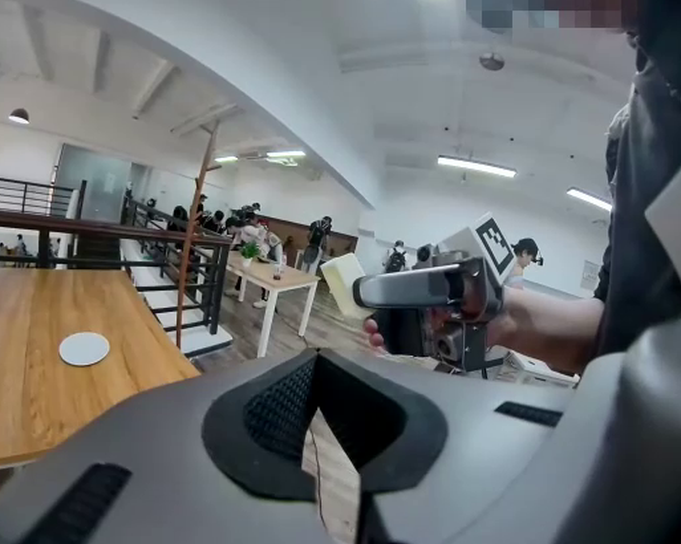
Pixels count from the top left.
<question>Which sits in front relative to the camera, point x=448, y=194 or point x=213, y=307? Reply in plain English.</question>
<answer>Going with point x=213, y=307.</answer>
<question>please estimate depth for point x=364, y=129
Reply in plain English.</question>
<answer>Close to 2.71 meters.</answer>
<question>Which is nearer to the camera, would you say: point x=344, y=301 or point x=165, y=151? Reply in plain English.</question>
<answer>Point x=344, y=301, I think.</answer>
